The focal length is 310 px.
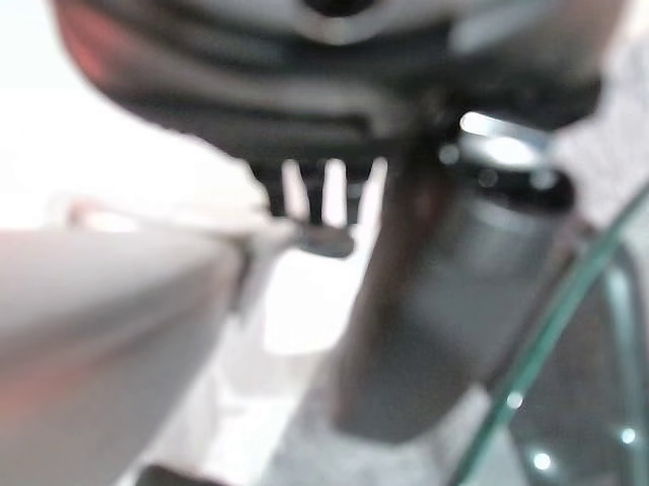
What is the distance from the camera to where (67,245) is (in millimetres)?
83

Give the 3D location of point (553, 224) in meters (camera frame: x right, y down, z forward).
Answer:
(0.031, -0.004, 0.045)

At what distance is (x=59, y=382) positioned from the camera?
64mm

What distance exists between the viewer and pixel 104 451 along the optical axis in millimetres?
75

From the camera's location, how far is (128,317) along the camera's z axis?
0.085 m

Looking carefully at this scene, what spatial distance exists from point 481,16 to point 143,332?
107 millimetres

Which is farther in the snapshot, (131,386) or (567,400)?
(567,400)

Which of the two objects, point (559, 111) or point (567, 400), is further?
point (567, 400)

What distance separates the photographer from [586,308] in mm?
156

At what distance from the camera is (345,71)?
42 millimetres

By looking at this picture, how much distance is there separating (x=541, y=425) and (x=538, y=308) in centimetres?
6.7

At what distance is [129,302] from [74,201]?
0.110 meters

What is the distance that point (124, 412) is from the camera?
0.272ft

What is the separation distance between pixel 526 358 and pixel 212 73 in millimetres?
166

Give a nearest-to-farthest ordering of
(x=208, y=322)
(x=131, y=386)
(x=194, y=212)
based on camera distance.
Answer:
1. (x=131, y=386)
2. (x=208, y=322)
3. (x=194, y=212)

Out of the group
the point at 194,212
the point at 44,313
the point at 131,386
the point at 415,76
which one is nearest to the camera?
the point at 415,76

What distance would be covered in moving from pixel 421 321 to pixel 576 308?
0.484 feet

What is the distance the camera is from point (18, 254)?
71mm

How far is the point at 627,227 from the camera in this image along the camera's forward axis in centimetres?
15.3

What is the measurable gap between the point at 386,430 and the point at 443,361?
0.129 feet

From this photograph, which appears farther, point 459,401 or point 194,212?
point 194,212

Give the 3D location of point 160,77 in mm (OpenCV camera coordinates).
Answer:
(-25, -25, 44)

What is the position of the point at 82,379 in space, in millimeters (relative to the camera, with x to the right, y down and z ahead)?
(-57, 28, 69)
